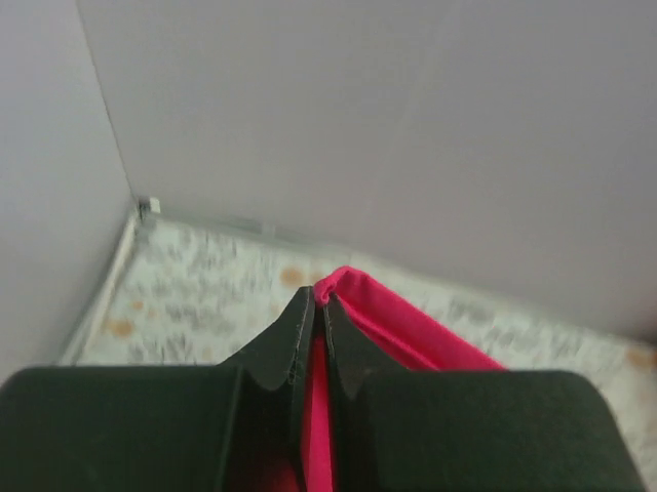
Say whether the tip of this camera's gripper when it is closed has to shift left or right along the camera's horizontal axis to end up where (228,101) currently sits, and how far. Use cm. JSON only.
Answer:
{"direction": "left", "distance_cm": 11.5}

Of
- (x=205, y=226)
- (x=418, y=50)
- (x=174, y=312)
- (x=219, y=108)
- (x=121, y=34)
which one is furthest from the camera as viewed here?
(x=205, y=226)

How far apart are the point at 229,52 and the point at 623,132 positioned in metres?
0.456

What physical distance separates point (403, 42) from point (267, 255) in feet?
1.255

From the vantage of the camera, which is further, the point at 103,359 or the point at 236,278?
the point at 236,278

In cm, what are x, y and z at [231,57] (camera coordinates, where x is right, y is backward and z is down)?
(-10.2, -45.8, -22.0)

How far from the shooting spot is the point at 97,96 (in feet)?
1.639

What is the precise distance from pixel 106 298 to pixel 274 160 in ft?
1.041

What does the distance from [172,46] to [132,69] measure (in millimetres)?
67

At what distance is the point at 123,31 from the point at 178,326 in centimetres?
37.8

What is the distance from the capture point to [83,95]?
0.472m

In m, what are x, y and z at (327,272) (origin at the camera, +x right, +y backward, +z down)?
(0.013, -0.675, 0.037)

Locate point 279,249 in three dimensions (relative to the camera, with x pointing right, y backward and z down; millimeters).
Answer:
(-69, -683, 0)

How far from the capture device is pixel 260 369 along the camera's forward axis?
75mm

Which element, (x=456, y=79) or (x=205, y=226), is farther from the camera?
(x=205, y=226)

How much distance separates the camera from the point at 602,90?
420mm

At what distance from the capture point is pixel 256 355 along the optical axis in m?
0.084

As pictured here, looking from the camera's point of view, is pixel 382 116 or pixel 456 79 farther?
pixel 382 116

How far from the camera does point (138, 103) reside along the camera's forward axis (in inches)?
20.68

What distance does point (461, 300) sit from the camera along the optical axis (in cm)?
69.3

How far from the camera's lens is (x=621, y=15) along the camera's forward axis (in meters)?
0.367

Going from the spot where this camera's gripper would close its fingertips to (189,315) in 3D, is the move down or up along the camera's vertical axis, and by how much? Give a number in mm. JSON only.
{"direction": "down", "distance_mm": 78}

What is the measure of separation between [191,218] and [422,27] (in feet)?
1.513

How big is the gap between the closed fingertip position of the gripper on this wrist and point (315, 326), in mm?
41

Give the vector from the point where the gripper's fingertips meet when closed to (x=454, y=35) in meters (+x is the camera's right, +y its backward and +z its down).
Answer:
(0.137, -0.254, -0.235)

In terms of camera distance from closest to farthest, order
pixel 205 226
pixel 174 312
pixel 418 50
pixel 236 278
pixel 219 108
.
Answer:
pixel 418 50, pixel 219 108, pixel 174 312, pixel 236 278, pixel 205 226

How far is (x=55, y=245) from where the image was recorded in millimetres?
488
